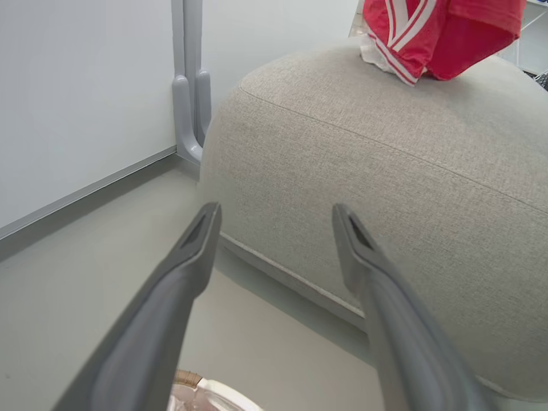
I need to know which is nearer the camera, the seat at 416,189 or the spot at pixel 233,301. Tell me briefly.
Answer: Looks like the seat at 416,189.
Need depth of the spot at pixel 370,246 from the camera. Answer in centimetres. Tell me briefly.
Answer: Maybe 8.6cm.
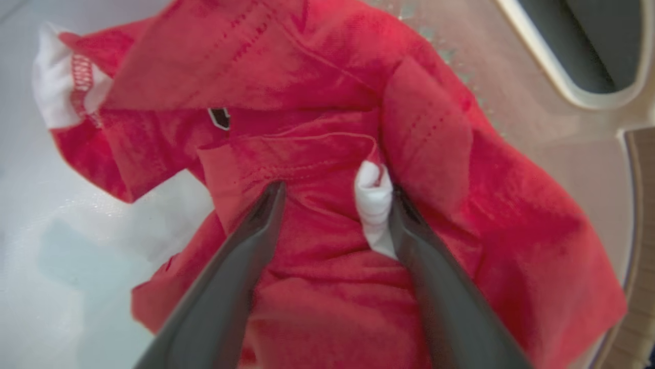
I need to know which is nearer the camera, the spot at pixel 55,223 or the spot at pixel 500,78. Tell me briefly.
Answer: Looks like the spot at pixel 55,223.
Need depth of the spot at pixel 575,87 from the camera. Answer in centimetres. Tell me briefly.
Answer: Maybe 27.1cm.
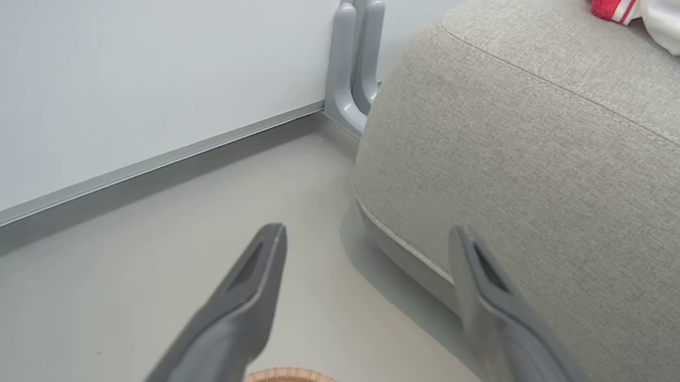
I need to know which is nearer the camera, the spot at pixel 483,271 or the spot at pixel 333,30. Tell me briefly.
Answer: Looks like the spot at pixel 483,271.
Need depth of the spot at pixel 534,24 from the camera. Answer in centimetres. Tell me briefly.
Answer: Maybe 35.1cm.
